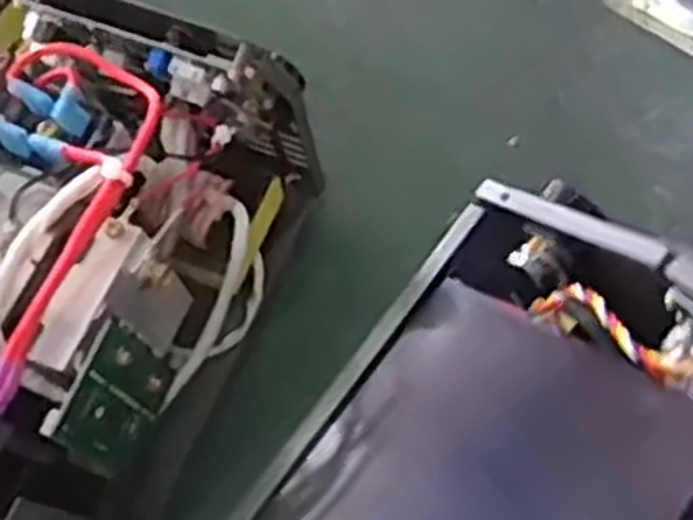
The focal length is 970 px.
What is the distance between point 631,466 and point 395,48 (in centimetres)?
31.8

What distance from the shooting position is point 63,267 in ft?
1.215

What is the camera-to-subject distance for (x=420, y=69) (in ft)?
1.837

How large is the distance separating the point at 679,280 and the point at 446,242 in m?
0.108

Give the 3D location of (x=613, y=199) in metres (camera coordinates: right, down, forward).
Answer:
(0.152, -0.034, 0.534)

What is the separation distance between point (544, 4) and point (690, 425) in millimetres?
331

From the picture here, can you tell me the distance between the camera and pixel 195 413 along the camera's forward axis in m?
0.493

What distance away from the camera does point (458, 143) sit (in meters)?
0.545

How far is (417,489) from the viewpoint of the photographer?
358 mm

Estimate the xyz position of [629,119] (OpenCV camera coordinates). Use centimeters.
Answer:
(16.4, -8.1, 54.0)

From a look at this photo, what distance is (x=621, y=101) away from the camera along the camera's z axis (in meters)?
0.541

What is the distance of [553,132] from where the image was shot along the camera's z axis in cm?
54.7

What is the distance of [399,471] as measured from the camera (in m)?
0.366

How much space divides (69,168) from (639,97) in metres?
0.319

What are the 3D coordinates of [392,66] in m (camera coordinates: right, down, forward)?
(0.028, -0.114, 0.561)

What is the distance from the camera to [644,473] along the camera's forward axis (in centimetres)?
32.0

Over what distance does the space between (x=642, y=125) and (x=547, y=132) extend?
55 mm
